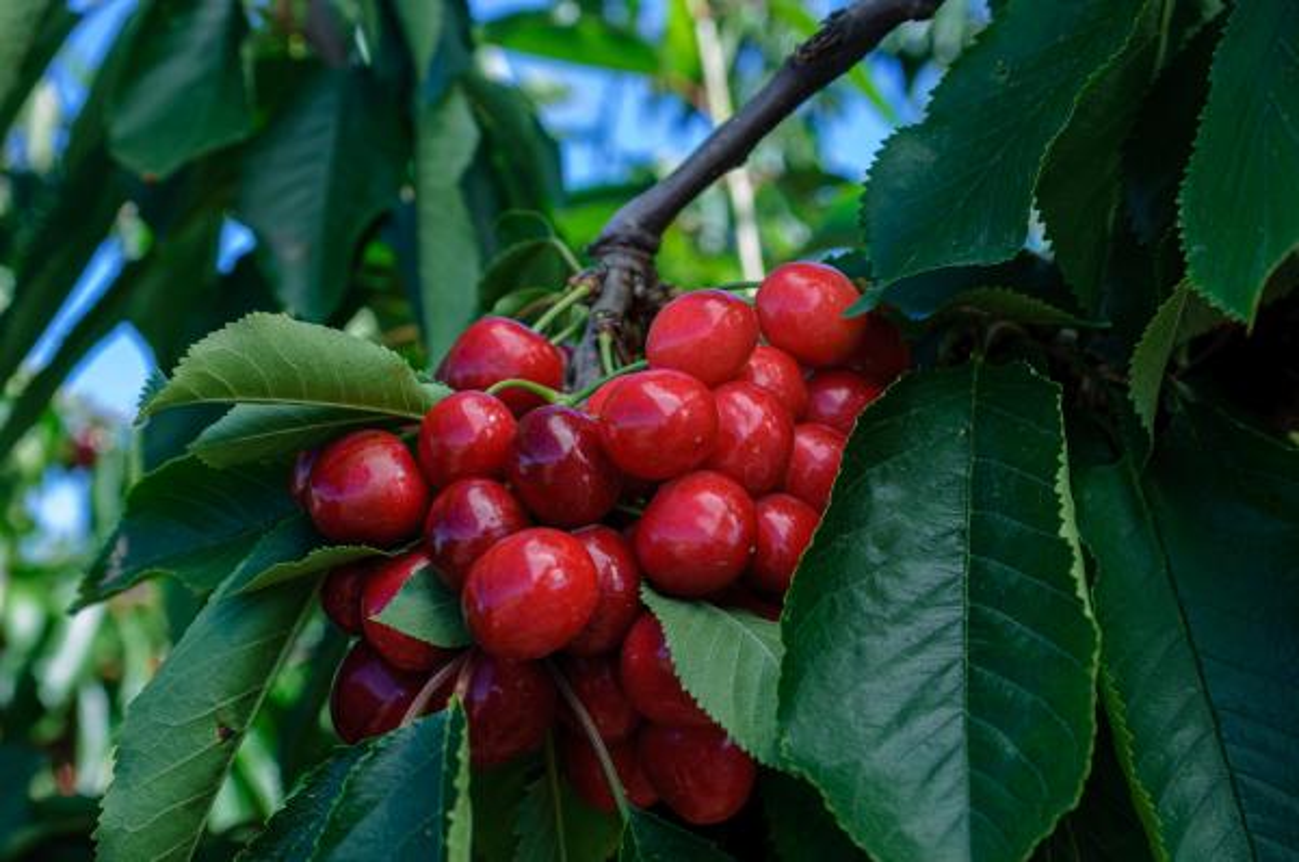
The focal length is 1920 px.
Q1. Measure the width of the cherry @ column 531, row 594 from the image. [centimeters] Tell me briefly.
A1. About 2.5 cm across.

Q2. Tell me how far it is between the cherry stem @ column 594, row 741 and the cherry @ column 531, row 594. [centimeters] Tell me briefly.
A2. About 3.5 cm, straight-line.

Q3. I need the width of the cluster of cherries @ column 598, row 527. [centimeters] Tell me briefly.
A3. 12.7 cm or so.

